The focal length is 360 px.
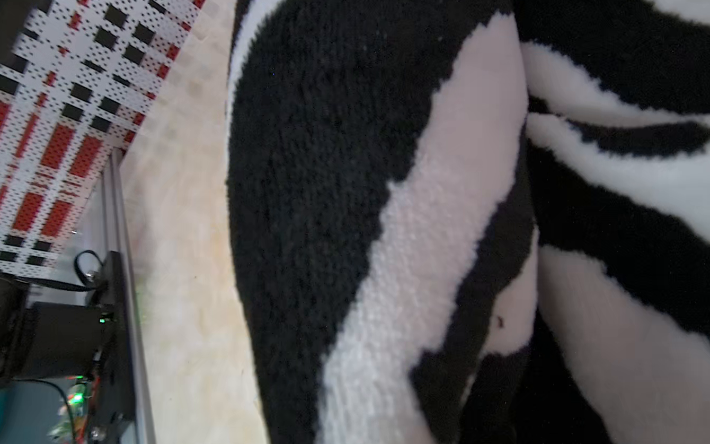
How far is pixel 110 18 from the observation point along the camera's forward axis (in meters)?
0.509

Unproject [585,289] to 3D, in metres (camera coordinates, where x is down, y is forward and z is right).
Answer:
(0.020, 0.112, 0.074)

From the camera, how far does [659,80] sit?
0.390 feet

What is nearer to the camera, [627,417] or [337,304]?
[337,304]

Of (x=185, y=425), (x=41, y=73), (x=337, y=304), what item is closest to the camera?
(x=337, y=304)

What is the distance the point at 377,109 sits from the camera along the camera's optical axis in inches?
2.93

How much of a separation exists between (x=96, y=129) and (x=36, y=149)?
87 millimetres

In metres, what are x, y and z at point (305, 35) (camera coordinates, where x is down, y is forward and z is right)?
(-0.039, 0.081, -0.011)

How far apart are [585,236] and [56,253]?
825mm

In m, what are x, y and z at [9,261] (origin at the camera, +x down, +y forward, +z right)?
(0.064, 0.631, -0.600)

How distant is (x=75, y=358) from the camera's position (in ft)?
1.104

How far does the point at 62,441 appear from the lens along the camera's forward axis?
0.350 meters

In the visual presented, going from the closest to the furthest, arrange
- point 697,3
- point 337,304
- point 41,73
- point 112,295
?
point 337,304 < point 697,3 < point 112,295 < point 41,73

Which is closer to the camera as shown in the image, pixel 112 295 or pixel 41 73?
pixel 112 295

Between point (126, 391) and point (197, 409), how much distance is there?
11.7cm

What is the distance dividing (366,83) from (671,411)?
0.112 metres

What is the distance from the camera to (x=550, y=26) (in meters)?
0.145

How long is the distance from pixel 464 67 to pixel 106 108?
0.649 metres

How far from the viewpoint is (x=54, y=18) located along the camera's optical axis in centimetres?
48.9

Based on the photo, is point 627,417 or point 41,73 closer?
point 627,417

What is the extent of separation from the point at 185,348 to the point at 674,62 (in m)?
0.325

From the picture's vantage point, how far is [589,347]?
4.26 inches

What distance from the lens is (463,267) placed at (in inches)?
2.76
